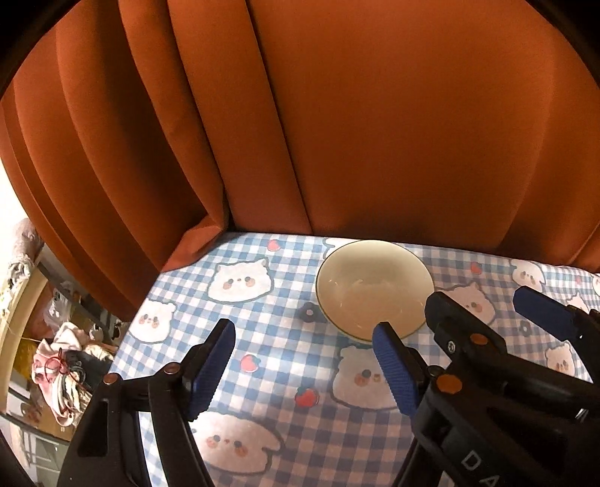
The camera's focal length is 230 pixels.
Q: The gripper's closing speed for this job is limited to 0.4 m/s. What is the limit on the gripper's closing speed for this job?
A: The gripper's closing speed is limited to 0.4 m/s.
Q: What distance separates the orange curtain at (x=337, y=131) from the single cream bowl at (x=375, y=284) (millimetres)? Roughly is fine.
A: about 185 millimeters
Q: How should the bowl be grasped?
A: Gently, by the rim
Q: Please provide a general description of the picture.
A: A pale bowl rests on a checked cloth decorated with cartoon animals, with a draped curtain behind it and dark gripper fingers in the foreground.
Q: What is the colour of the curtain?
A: Rust orange
Q: The checked tablecloth at (x=284, y=359): more than 500 millimeters from the lens or not?
A: no
Q: Less than 480 millimeters between the lens and the single cream bowl at (x=375, y=284)?
A: yes
